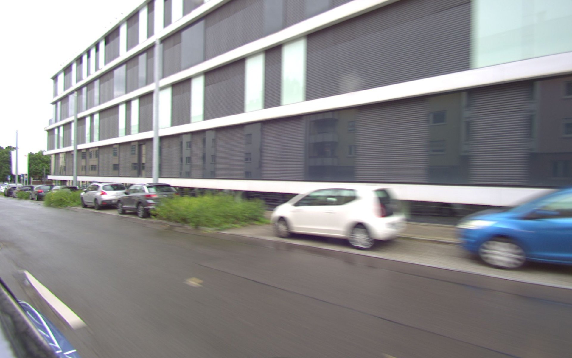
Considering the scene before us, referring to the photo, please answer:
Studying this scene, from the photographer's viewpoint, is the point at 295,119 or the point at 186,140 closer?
the point at 295,119

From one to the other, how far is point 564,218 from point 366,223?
3.25 meters

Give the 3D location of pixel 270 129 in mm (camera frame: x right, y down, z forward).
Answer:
(-589, -2433, 15267)

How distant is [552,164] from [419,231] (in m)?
3.94

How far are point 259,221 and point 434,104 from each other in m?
7.40

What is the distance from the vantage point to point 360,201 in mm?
6877

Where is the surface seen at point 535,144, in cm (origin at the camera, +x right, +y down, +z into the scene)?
(725, -92, 849)

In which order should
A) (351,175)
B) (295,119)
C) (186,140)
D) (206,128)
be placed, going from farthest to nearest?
(186,140), (206,128), (295,119), (351,175)

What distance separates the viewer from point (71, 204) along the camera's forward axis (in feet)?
67.3

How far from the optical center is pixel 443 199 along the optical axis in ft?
32.0

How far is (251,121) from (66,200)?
15.0 metres

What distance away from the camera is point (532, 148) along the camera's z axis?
27.8ft

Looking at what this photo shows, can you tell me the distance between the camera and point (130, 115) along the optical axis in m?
26.5

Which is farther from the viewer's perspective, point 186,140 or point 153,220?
point 186,140

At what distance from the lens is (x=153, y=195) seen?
13.4 meters

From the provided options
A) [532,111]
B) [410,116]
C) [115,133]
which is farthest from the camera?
[115,133]

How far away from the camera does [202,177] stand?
1928 cm

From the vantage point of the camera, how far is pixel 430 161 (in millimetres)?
10297

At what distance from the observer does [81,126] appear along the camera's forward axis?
3538 cm

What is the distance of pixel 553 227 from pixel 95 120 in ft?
122

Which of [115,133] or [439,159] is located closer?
[439,159]

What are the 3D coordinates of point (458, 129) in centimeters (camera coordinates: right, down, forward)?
(578, -153, 971)

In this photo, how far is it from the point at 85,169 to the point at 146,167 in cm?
1502
